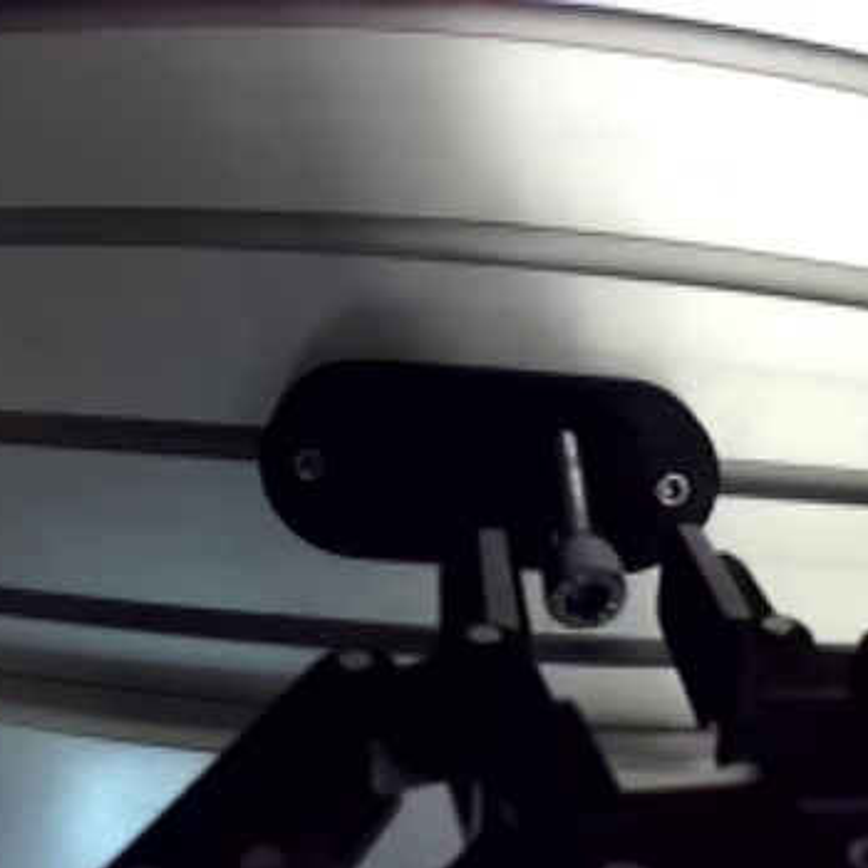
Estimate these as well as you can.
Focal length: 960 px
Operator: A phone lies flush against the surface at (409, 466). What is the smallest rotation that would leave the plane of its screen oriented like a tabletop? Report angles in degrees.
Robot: 8
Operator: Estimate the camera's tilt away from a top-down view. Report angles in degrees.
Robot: 19
